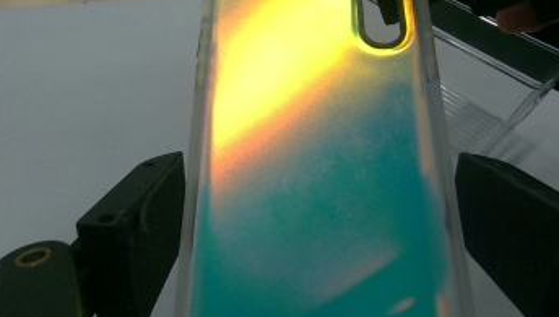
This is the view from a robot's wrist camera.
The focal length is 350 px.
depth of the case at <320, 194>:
8.2 centimetres.
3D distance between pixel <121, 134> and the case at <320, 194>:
17.7 centimetres.
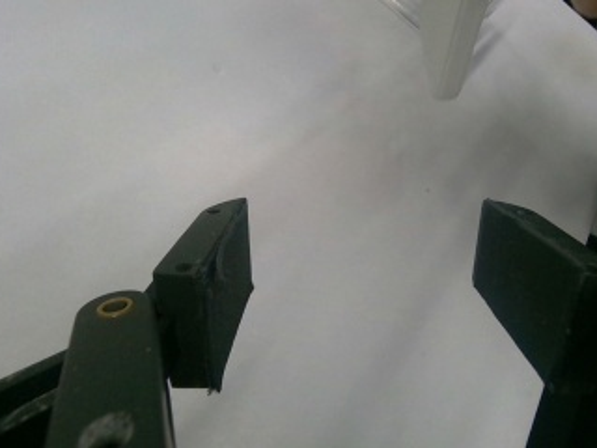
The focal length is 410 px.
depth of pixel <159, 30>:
22.1 centimetres.
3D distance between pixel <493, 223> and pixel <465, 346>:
12.9 centimetres.
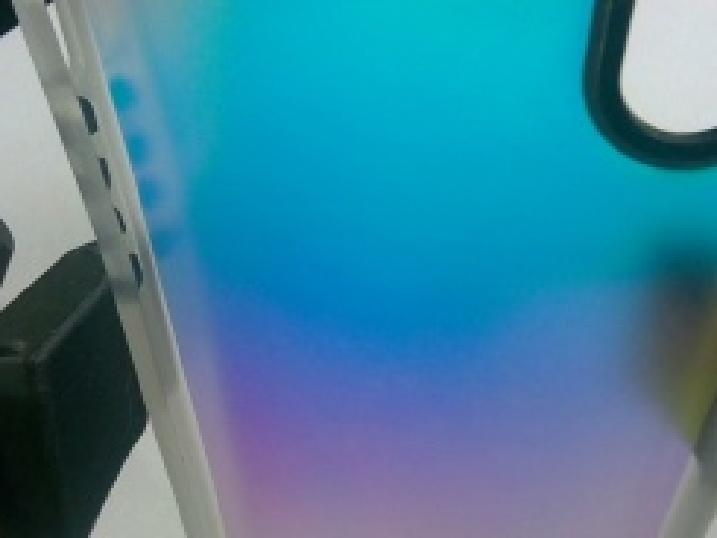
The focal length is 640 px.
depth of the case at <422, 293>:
7.2 centimetres.
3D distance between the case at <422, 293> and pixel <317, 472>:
3.5 centimetres.
